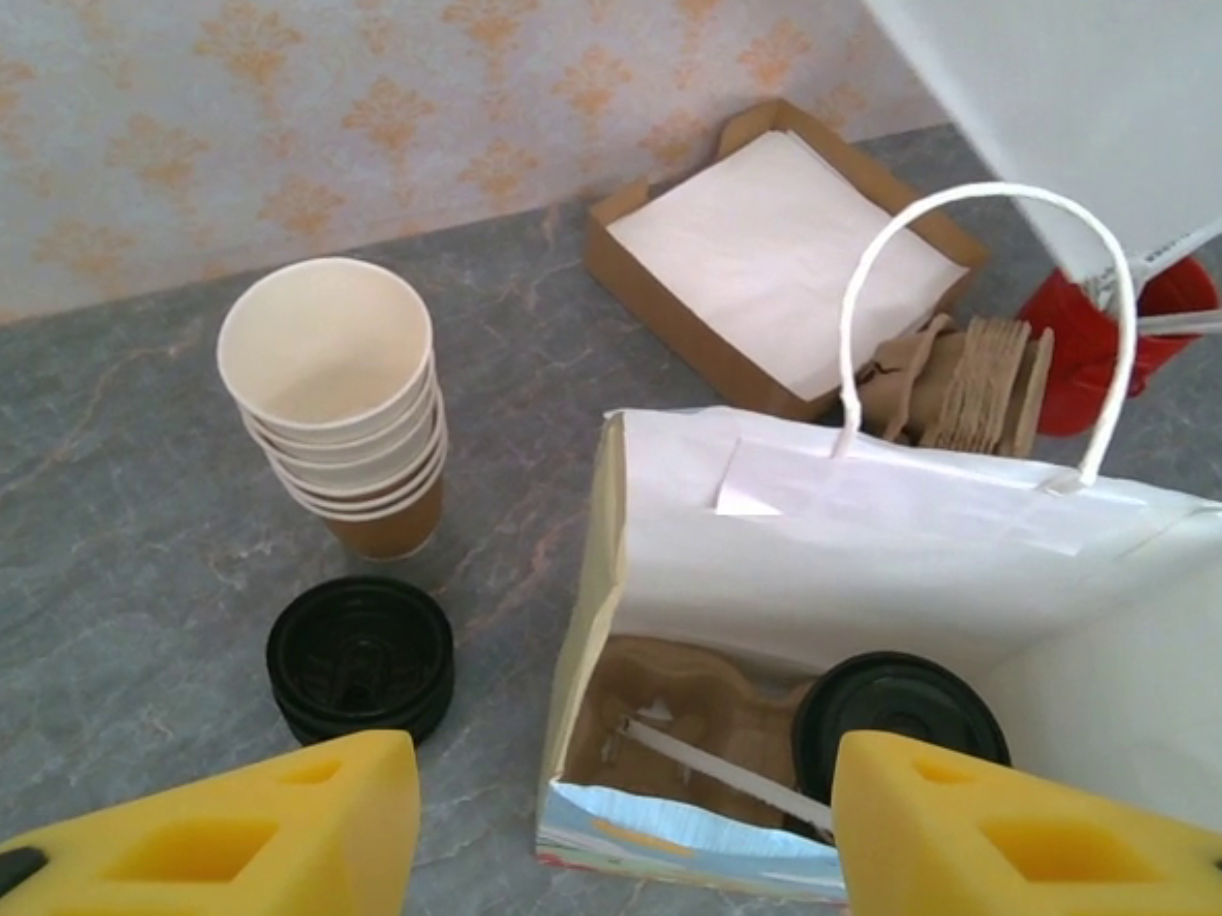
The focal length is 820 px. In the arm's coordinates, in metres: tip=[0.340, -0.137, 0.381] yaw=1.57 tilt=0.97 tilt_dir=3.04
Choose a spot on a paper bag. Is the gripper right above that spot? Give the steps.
Paper bag: at (873, 548)
Where the gripper would land: (534, 890)
Offset right in the image: about 0.114 m
Offset up in the image: about 0.106 m
Image right, in the arm's axes = (cos(yaw), sin(yaw)) = (cos(1.57), sin(1.57)) = (0.001, 1.000)
Image up, in the arm's axes = (-sin(yaw), cos(yaw)) = (-1.000, 0.001)
Move = offset right * image right + offset up * image up = 0.114 * (0.001, 1.000) + 0.106 * (-1.000, 0.001) = (-0.106, 0.114) m
New position = tip + move = (0.340, -0.137) + (-0.106, 0.114) = (0.234, -0.023) m
Distance to move = sqrt((-0.106)^2 + 0.114^2) = 0.156 m
Lined up (within 0.02 m)? 0.156 >= 0.02, so no
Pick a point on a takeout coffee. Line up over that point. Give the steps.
Takeout coffee: at (904, 718)
Where the gripper would land: (534, 890)
Offset right in the image: about 0.149 m
Offset up in the image: about 0.060 m
Image right, in the arm's axes = (cos(yaw), sin(yaw)) = (cos(1.57), sin(1.57)) = (0.001, 1.000)
Image up, in the arm's axes = (-sin(yaw), cos(yaw)) = (-1.000, 0.001)
Move = offset right * image right + offset up * image up = 0.149 * (0.001, 1.000) + 0.060 * (-1.000, 0.001) = (-0.060, 0.149) m
New position = tip + move = (0.340, -0.137) + (-0.060, 0.149) = (0.280, 0.012) m
Distance to move = sqrt((-0.060)^2 + 0.149^2) = 0.161 m
Lined up before moving (within 0.02 m)? 0.161 >= 0.02, so no
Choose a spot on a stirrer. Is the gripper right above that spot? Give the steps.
Stirrer: at (728, 776)
Where the gripper would land: (534, 890)
Offset right in the image: about 0.083 m
Offset up in the image: about 0.043 m
Image right, in the arm's axes = (cos(yaw), sin(yaw)) = (cos(1.57), sin(1.57)) = (0.001, 1.000)
Image up, in the arm's axes = (-sin(yaw), cos(yaw)) = (-1.000, 0.001)
Move = offset right * image right + offset up * image up = 0.083 * (0.001, 1.000) + 0.043 * (-1.000, 0.001) = (-0.043, 0.083) m
New position = tip + move = (0.340, -0.137) + (-0.043, 0.083) = (0.297, -0.054) m
Distance to move = sqrt((-0.043)^2 + 0.083^2) = 0.093 m
Lined up (within 0.02 m)? 0.093 >= 0.02, so no
